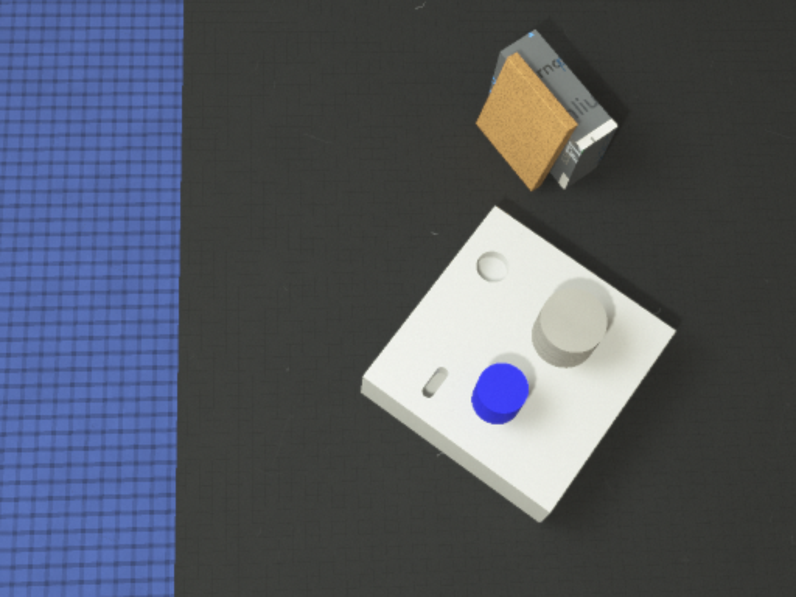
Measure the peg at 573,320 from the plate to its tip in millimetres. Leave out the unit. 36
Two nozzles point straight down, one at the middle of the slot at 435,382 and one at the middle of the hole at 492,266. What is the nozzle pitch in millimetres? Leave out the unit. 88
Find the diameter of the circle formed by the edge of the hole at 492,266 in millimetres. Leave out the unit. 22
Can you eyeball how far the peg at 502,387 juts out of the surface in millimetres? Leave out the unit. 31
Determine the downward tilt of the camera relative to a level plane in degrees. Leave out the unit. 71
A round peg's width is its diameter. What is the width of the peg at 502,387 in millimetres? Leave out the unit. 32
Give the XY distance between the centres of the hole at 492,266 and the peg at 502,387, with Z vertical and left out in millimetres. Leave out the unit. 90
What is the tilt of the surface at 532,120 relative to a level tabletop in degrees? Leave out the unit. 80
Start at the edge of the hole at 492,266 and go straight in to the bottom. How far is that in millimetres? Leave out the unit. 11
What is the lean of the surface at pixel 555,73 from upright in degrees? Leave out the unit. 90
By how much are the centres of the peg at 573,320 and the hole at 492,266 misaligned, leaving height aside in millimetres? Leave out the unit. 65
